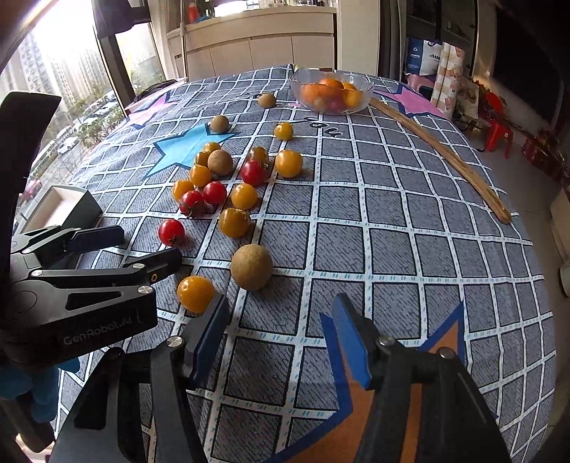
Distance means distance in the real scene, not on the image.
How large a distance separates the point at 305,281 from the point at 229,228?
0.062 meters

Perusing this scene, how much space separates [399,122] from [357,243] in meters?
0.240

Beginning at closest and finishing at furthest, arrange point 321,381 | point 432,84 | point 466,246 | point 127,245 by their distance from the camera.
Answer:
point 321,381 → point 466,246 → point 127,245 → point 432,84

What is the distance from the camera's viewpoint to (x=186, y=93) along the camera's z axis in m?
0.443

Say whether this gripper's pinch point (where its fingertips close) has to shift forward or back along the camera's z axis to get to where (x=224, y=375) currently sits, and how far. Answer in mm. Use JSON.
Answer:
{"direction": "back", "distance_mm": 23}

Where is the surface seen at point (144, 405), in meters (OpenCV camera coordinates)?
(-0.087, 0.105, 0.092)

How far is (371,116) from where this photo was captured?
0.265 m

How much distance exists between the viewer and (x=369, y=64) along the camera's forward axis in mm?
994

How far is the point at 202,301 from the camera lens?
4.71 inches

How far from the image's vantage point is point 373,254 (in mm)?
142

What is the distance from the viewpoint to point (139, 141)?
0.299m

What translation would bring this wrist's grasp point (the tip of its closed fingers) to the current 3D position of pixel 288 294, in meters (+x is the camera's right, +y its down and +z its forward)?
(0.004, -0.005, 0.003)

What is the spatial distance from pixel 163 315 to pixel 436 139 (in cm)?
36.0

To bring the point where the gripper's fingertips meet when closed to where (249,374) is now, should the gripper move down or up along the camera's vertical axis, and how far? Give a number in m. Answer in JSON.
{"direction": "down", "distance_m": 0.037}

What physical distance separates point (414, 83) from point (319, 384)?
1779 millimetres

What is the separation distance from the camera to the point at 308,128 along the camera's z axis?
245 mm

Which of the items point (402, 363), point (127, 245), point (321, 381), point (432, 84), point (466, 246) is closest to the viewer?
point (402, 363)

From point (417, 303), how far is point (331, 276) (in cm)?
6.2

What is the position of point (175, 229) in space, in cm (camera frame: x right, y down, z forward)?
(-7.7, -1.1, 15.1)

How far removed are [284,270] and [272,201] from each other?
6.1 cm

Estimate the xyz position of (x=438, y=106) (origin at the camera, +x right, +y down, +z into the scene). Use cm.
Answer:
(111.1, -95.8, 100.6)

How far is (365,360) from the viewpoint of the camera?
0.220 feet

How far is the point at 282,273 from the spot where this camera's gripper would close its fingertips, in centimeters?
2.1

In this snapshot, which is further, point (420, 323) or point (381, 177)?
point (381, 177)

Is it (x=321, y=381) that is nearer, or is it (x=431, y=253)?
(x=321, y=381)

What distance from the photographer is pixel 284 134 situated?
223mm
